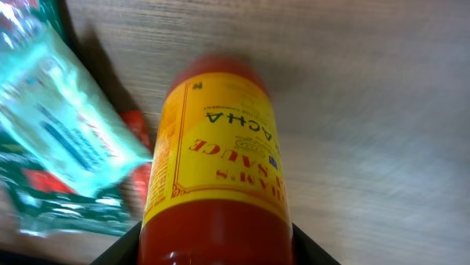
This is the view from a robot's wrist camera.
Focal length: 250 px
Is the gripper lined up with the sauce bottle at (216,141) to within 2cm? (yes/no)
no
